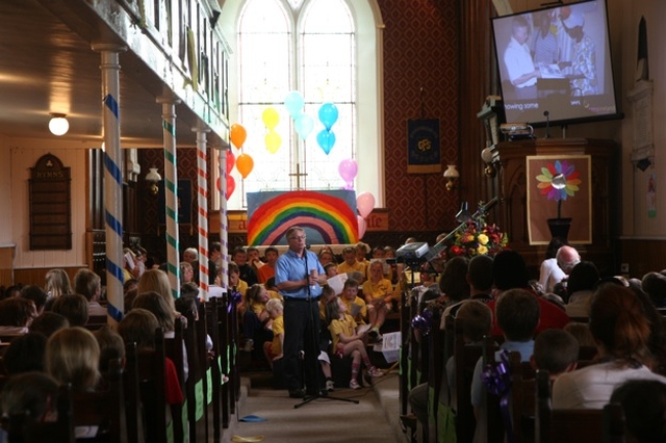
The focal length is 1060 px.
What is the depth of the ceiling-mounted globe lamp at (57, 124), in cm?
1198.4
